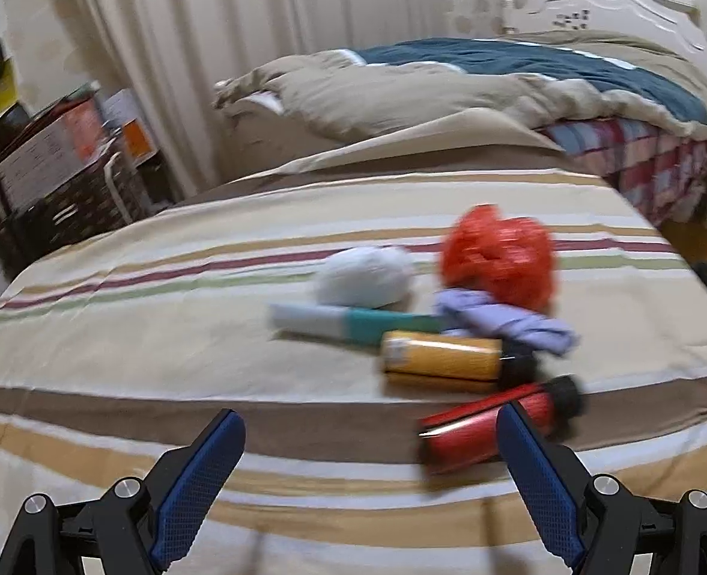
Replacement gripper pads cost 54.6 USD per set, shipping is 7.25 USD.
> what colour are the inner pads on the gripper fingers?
The gripper's inner pads are blue.
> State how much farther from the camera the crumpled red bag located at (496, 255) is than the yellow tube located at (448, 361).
Looks like 26 millimeters.
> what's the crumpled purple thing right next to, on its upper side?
It's right next to the crumpled red bag.
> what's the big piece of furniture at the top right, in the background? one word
Bed
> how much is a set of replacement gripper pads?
A set of replacement gripper pads costs 54.6 USD.
